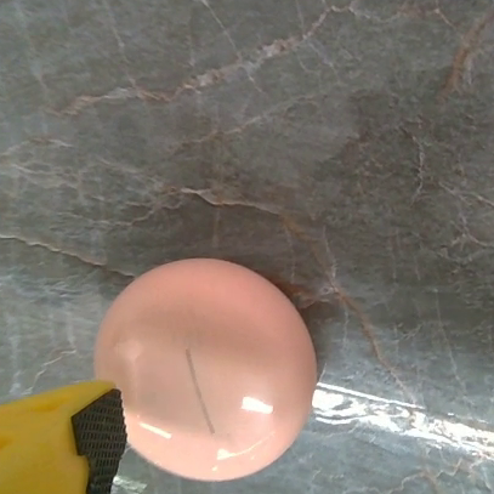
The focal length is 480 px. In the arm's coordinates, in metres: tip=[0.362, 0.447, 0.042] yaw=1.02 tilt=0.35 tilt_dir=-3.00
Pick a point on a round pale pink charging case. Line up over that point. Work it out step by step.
Round pale pink charging case: at (205, 350)
Spot straight below the gripper: (336, 362)
Error right in the picture: about -0.024 m
Error up in the picture: about 0.009 m
Picture right, in the arm's axes = (cos(yaw), sin(yaw)) = (cos(1.02), sin(1.02)) = (0.523, 0.852)
Picture up, in the arm's axes = (-sin(yaw), cos(yaw)) = (-0.852, 0.523)
Move = error right * picture right + error up * picture up = -0.024 * (0.523, 0.852) + 0.009 * (-0.852, 0.523) = (-0.020, -0.016) m
Target = tip + move = (0.362, 0.447) + (-0.020, -0.016) = (0.342, 0.431) m
Length of the move = sqrt((-0.020)^2 + (-0.016)^2) = 0.026 m
Lined up before moving (within 0.02 m)? 0.026 >= 0.02, so no
